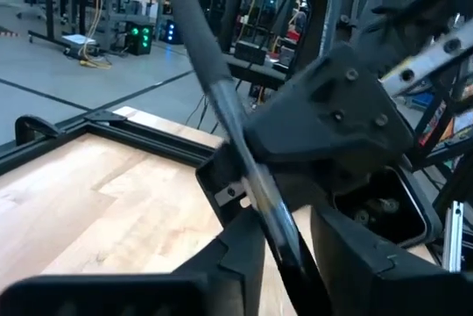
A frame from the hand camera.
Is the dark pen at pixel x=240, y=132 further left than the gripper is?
yes
